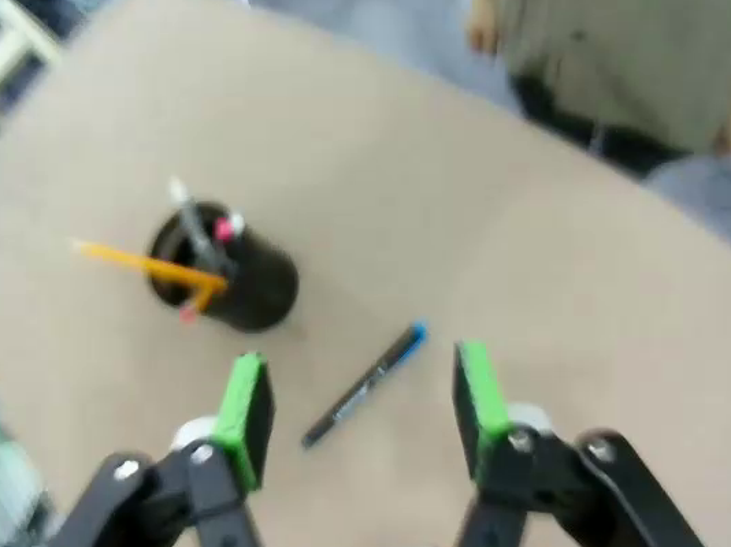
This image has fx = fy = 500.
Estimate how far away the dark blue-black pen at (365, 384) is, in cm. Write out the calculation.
Real span ≈ 13.0 cm
Edges: (304, 446), (424, 326)
Span in pixels = √((424 - 304)² + (446 - 326)²) = 170 px
Distance from the camera = focal length × real span / span in pixels = 500 × 13.0 / 170 = 38.2 cm
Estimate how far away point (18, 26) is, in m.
1.118
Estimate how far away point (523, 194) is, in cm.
38.4
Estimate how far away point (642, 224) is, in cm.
34.7
